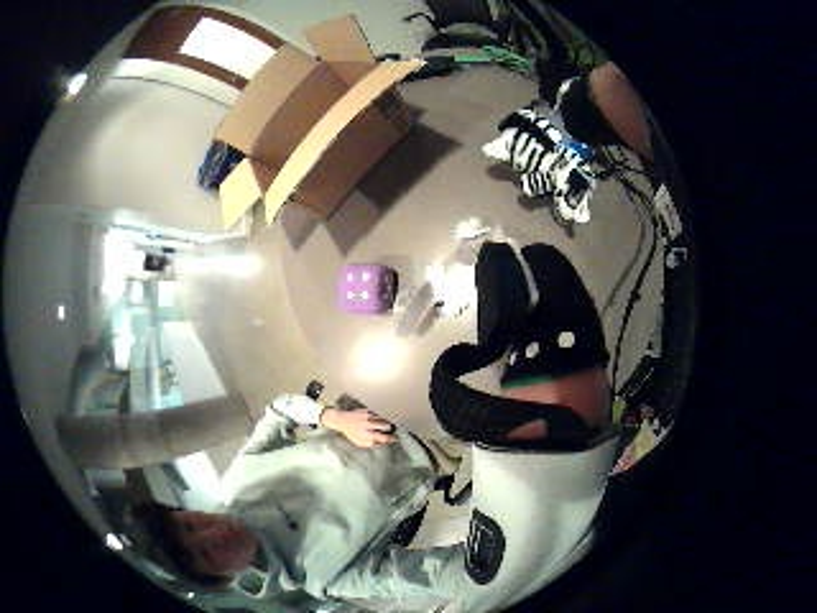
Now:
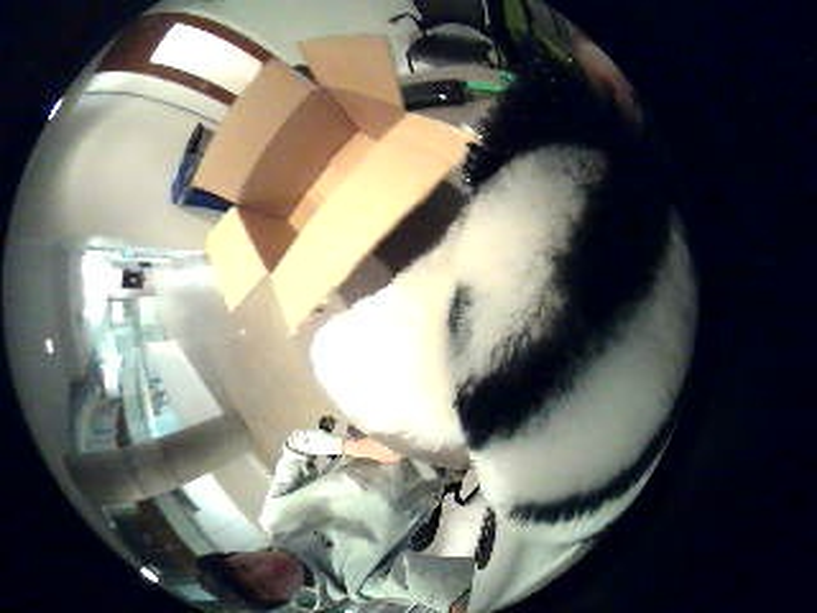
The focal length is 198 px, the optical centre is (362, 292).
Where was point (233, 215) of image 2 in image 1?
[245, 164]
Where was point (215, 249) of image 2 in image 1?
[225, 192]
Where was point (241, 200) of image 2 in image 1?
[252, 152]
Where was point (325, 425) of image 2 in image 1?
[312, 390]
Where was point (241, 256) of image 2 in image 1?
[242, 190]
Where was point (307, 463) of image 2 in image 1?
[287, 427]
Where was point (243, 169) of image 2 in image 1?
[256, 127]
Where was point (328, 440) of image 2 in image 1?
[312, 406]
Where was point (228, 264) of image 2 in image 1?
[231, 198]
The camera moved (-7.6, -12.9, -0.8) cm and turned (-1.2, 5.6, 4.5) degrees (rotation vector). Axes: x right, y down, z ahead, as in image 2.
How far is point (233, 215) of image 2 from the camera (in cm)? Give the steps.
In image 1: (245, 164)
Lens distortion: too large to triangulate
Depth ≈ 33.7 cm
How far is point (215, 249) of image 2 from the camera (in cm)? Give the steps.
In image 1: (225, 192)
Lens distortion: too large to triangulate
Depth ≈ 33.8 cm
